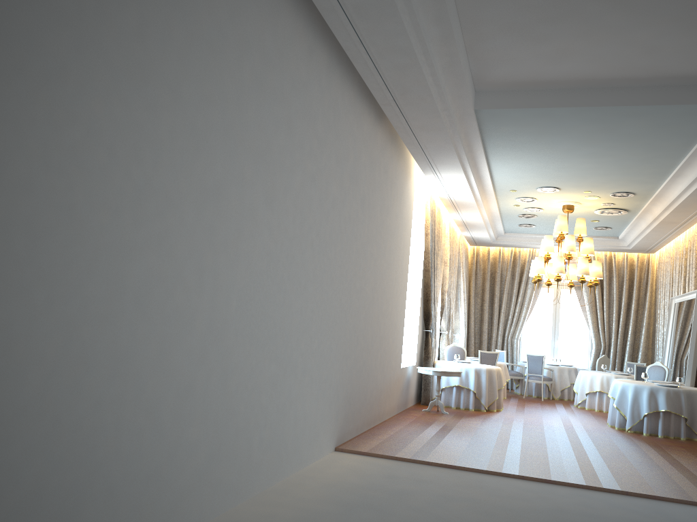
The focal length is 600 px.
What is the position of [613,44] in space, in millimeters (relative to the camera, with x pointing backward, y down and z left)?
(-6306, -2265, -2770)

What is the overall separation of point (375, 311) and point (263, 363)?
3.60 meters

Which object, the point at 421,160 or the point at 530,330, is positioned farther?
the point at 530,330

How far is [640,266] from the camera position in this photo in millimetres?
16572

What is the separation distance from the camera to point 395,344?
974cm

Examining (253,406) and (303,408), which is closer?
(253,406)

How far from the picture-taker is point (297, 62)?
531cm

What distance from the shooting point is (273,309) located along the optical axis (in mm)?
5113

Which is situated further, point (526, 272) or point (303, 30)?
point (526, 272)

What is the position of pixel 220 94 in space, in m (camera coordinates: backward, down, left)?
(-4.08, -1.13, 0.87)

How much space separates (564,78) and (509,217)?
24.8ft

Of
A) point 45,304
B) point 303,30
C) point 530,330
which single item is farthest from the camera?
point 530,330

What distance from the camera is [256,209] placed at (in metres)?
4.71

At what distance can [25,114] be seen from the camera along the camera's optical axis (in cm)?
256

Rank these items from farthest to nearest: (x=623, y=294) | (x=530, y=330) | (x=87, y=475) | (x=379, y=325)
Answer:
(x=530, y=330) > (x=623, y=294) > (x=379, y=325) > (x=87, y=475)

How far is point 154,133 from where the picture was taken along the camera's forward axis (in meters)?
3.41

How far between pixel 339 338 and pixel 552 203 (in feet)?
24.8

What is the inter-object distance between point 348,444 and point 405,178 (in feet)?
14.8

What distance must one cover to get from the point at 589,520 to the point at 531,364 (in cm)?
1010

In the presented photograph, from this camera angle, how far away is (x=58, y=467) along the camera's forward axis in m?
2.84

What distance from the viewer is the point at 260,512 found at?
452 centimetres

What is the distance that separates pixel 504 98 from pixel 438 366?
5903 mm

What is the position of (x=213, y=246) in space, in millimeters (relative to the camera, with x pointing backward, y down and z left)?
(-4100, -99, 918)
